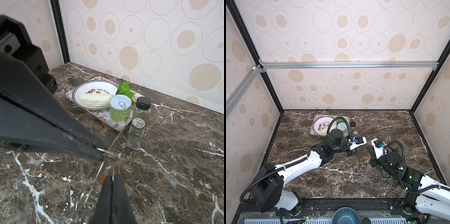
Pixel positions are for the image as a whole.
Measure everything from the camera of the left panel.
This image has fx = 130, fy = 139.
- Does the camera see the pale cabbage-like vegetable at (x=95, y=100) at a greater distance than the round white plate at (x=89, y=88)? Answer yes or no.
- No.
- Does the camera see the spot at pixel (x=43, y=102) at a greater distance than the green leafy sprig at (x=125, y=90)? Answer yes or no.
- No.
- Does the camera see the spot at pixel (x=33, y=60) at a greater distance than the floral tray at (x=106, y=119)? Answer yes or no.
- No.
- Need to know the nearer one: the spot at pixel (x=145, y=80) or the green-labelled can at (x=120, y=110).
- The green-labelled can at (x=120, y=110).
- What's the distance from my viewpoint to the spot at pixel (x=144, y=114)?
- About 358 mm.
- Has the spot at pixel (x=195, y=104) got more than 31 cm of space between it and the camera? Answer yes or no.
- Yes.
